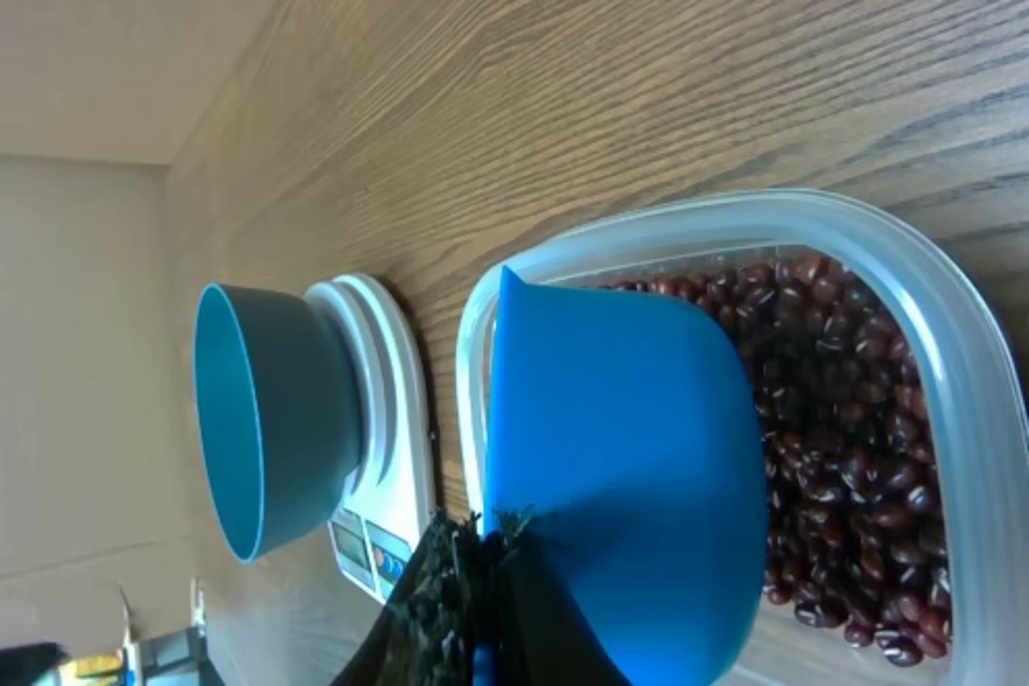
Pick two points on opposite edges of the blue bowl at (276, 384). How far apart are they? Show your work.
True size ~ 13.9 cm
Opposite edges: (263, 290), (295, 537)
Apparent size = sqrt((295 - 263)**2 + (537 - 290)**2) = 249 px
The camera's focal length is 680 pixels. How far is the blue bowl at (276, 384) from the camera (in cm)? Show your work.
Depth = focal length * true size / apparent size = 680 * 13.9 / 249 = 38.0 cm
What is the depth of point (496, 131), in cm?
32.8
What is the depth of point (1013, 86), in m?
0.157
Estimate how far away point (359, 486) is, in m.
0.405
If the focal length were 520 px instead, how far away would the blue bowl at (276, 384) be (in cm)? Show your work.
Depth = focal length * true size / apparent size = 520 * 13.9 / 249 = 29.0 cm
